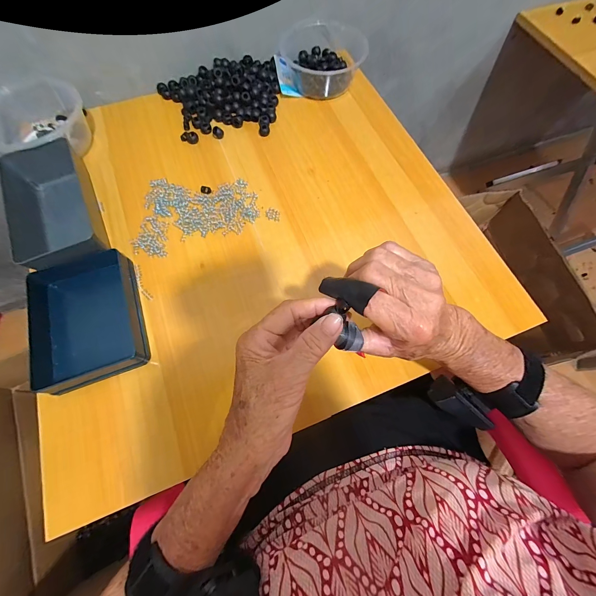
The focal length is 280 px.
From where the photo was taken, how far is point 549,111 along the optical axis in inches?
44.03

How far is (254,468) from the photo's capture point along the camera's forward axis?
186mm

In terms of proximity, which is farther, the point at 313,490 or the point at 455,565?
the point at 313,490

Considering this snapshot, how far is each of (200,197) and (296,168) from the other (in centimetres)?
15.3

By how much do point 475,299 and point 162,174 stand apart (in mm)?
486

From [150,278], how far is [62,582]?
0.69m

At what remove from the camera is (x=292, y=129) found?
0.47 meters

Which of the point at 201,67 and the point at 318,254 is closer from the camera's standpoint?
the point at 318,254

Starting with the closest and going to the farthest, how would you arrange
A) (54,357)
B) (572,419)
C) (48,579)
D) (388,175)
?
1. (572,419)
2. (54,357)
3. (388,175)
4. (48,579)

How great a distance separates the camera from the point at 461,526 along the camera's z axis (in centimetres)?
19.3

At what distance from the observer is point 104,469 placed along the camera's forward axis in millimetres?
287

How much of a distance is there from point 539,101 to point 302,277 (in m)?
1.44

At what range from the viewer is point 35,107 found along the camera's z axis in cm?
44.3

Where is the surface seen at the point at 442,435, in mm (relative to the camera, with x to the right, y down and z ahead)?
(161, 152, 310)

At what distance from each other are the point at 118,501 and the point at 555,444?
42.1 cm

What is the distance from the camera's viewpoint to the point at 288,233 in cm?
39.5

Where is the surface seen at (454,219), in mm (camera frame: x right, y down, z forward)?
(227, -114, 406)

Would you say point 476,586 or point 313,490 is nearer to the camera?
point 476,586

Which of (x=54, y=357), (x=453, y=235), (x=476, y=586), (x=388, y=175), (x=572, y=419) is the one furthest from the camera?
(x=388, y=175)

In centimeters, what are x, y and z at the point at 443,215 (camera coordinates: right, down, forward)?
(21.2, -12.1, 40.8)

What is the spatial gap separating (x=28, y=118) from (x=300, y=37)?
47.4 centimetres

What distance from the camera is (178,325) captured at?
34.2 cm

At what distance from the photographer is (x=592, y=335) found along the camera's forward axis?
2.004 feet
